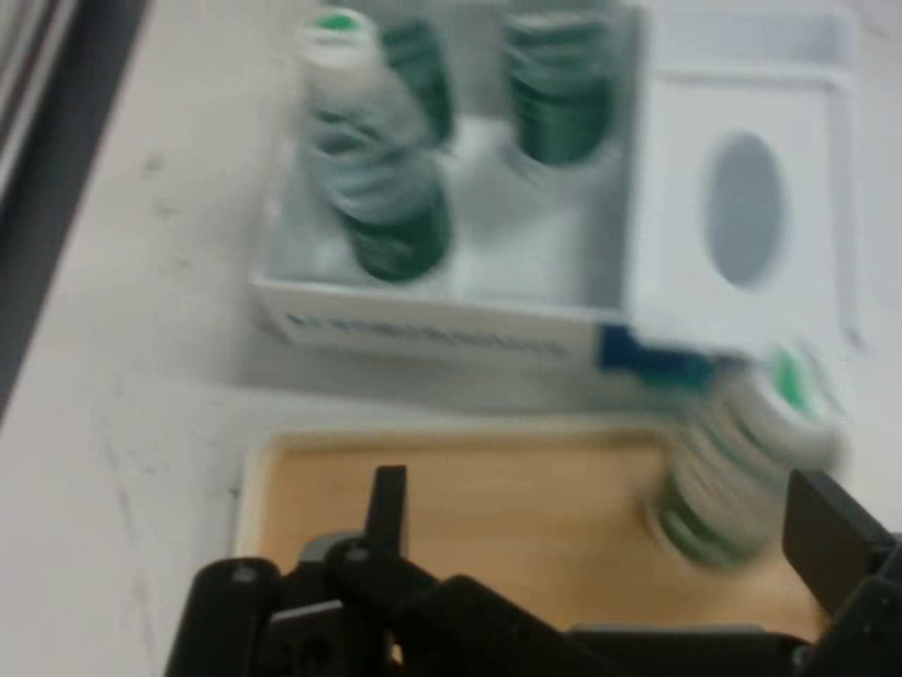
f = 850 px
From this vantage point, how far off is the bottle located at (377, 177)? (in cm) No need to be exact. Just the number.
40
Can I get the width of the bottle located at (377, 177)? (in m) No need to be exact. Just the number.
0.06
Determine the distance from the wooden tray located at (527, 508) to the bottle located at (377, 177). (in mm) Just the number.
181
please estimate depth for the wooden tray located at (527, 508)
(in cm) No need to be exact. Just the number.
43
